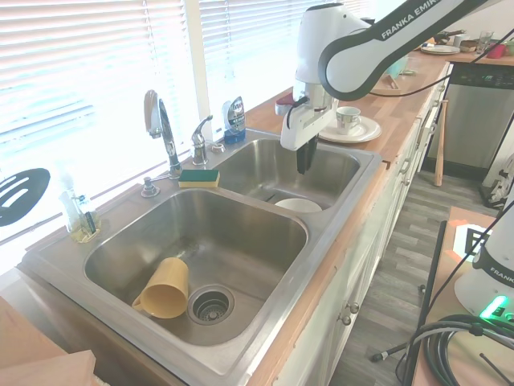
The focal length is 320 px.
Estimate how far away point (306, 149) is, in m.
0.714
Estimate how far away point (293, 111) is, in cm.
61.5
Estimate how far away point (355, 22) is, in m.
0.557
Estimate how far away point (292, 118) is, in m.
0.621
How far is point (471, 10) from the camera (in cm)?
42.8
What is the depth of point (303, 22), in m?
0.579
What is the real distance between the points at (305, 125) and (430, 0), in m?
0.290
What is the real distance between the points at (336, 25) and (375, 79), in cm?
14.4
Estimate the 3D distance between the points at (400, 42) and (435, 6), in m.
0.056
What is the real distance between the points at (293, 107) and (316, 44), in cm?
11.7
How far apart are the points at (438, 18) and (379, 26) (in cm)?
7.4
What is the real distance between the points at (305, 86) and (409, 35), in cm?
21.3
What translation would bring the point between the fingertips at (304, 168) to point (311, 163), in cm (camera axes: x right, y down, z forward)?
1.5, -1.2, -0.3
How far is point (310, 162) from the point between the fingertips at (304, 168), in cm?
2.1
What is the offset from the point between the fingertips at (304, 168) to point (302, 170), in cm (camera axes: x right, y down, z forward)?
-0.9, 0.5, -2.0
